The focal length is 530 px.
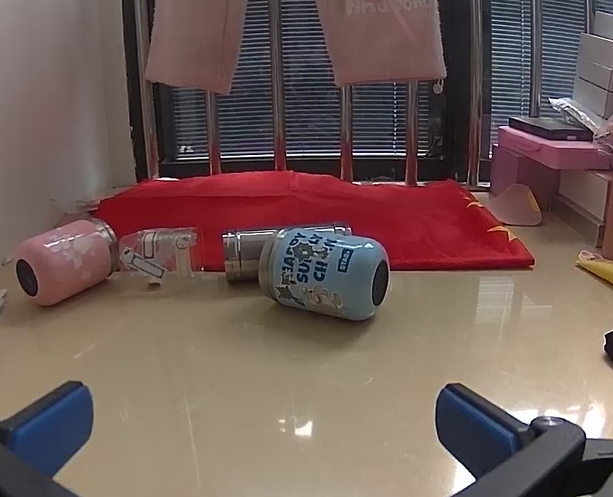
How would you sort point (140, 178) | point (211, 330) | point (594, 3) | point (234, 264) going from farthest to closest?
point (140, 178) → point (594, 3) → point (234, 264) → point (211, 330)

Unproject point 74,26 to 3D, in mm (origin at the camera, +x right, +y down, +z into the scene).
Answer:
(-458, -453, 924)

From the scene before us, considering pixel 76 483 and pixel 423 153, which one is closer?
pixel 76 483

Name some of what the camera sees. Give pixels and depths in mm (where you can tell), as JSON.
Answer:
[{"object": "light blue printed cup", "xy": [323, 272], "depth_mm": 509}, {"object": "pink cup", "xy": [64, 260], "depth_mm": 560}, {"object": "steel cup", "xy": [246, 250]}]

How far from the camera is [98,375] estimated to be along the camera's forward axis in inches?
17.38

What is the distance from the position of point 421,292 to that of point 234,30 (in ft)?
1.905

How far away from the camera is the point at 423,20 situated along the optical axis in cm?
85.8

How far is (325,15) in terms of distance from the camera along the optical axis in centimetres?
90.1

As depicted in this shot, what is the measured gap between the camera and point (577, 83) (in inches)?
37.05

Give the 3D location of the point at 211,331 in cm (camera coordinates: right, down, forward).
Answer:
(-9.5, 8.4, 52.1)

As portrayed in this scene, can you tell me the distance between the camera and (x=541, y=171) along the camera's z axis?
0.898 m

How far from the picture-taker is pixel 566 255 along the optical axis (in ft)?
2.314

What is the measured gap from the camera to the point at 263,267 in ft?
1.784

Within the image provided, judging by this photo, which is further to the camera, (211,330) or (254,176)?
(254,176)

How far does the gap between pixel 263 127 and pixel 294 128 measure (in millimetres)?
64

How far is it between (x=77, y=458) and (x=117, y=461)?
31mm

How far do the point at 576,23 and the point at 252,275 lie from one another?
2.980ft

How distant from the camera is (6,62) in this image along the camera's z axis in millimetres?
700
